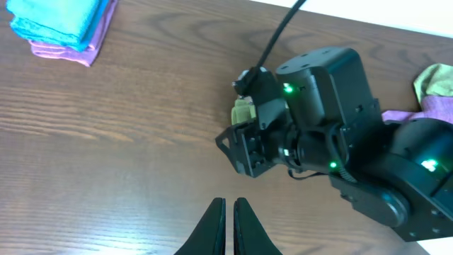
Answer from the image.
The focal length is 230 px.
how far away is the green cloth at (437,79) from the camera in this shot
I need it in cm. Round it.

54 centimeters

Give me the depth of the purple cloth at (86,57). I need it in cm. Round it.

42 centimeters

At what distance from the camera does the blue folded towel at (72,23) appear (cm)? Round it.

37 centimeters

